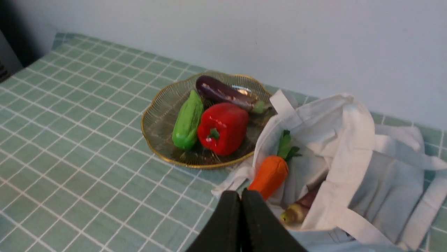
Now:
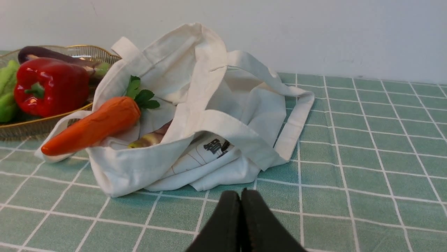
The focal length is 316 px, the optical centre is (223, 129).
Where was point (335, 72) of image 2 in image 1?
out of view
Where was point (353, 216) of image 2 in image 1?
out of view
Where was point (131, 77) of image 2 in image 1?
[284, 131]
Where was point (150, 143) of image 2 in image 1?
[296, 216]
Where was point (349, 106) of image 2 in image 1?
out of view
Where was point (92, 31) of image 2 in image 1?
[251, 60]
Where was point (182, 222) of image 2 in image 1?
out of view
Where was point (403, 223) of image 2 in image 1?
out of view
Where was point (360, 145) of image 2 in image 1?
out of view
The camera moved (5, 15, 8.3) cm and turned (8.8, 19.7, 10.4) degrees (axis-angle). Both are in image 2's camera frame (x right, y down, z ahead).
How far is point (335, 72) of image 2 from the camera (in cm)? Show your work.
Match in image 1: out of view, so can't triangulate
Estimated depth ≈ 56.5 cm
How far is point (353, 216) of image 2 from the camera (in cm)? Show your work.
Match in image 1: out of view, so can't triangulate
Estimated depth ≈ 31.3 cm
